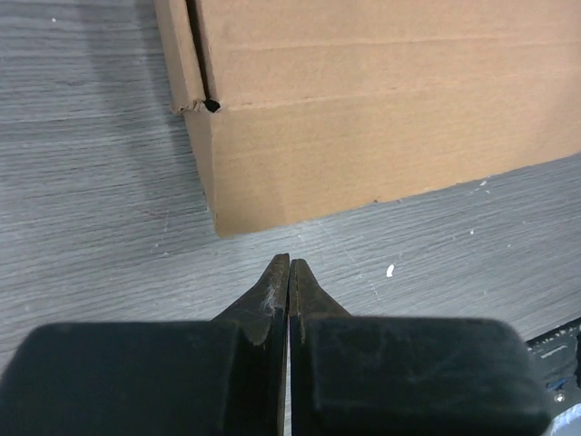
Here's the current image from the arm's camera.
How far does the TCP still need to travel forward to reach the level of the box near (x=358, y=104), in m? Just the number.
0.044

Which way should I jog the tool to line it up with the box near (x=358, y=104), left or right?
right

